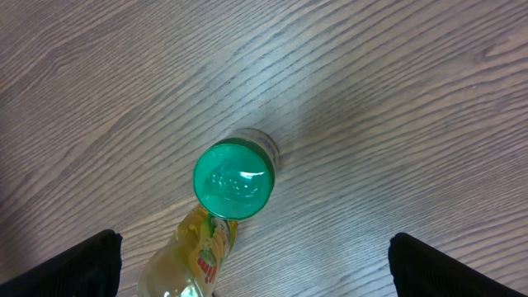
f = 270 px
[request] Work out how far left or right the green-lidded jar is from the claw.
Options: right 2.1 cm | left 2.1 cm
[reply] left 2.1 cm
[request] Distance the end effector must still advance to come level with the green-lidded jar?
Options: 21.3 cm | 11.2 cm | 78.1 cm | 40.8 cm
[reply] 11.2 cm
